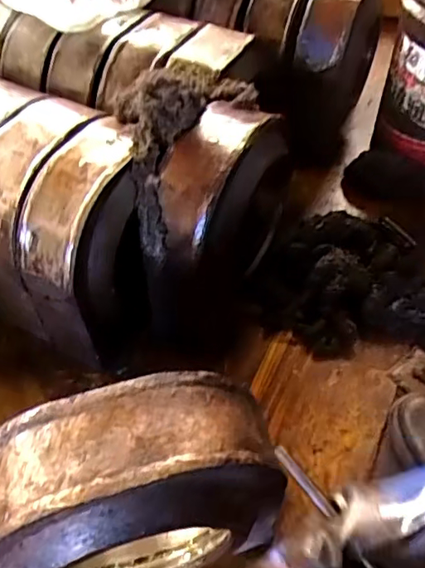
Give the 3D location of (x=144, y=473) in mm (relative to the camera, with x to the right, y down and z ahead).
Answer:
(-53, 146, 421)

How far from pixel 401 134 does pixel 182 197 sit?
0.583 meters

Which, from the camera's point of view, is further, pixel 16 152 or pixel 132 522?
pixel 16 152

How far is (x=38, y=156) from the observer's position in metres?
0.686

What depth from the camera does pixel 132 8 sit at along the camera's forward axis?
917 millimetres

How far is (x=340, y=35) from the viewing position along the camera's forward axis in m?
0.984

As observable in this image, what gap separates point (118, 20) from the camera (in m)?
0.918

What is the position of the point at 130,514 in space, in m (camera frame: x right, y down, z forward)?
(-0.064, 0.180, 0.426)

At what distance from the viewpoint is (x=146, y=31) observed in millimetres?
926

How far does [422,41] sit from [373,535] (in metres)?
0.837

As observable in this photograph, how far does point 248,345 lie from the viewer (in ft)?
2.881

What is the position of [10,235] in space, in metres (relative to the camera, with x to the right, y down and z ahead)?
(-0.255, -0.062, 0.684)

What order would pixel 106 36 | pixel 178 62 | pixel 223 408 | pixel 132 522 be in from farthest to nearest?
pixel 106 36 > pixel 178 62 > pixel 223 408 > pixel 132 522

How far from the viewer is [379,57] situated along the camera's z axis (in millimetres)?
1230

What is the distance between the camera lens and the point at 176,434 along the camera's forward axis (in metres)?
0.447

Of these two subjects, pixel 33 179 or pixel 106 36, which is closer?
pixel 33 179

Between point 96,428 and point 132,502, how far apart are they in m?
0.066

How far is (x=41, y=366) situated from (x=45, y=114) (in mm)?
376

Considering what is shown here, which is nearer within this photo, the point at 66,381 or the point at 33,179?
the point at 33,179

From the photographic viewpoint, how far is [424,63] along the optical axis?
942mm

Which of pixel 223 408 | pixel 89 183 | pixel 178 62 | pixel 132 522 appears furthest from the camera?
pixel 178 62

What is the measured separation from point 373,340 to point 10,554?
0.593 m

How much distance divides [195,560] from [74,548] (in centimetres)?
18.7
